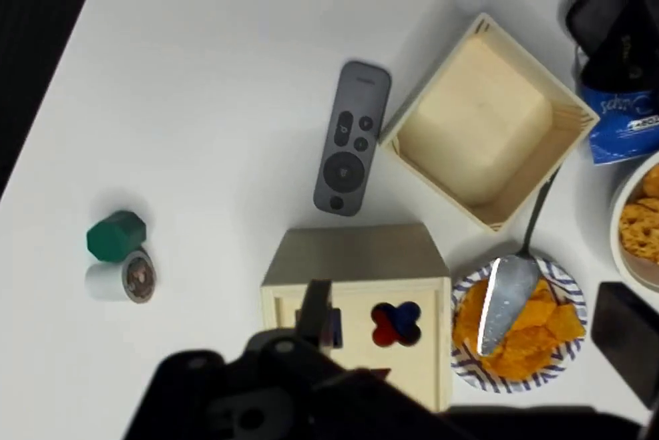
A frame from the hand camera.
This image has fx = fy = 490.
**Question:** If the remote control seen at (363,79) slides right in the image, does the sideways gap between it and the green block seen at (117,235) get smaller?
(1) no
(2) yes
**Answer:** (1) no

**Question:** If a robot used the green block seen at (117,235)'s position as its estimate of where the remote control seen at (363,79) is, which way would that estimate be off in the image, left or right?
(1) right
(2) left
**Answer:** (2) left

